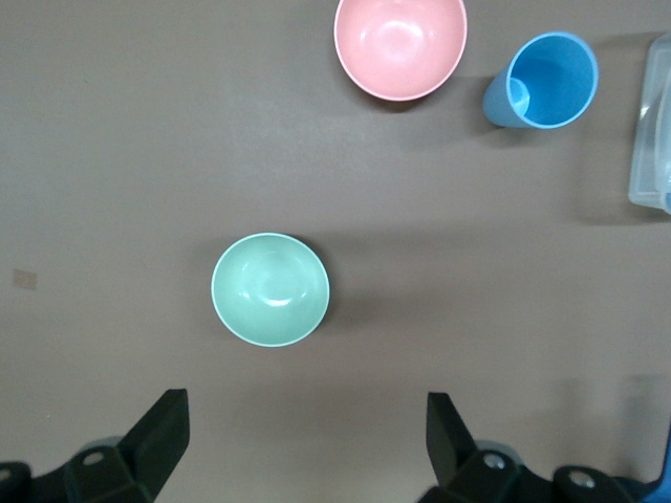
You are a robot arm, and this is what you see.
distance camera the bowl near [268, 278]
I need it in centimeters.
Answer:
51.3 cm
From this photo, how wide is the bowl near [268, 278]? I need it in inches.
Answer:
5.4 in
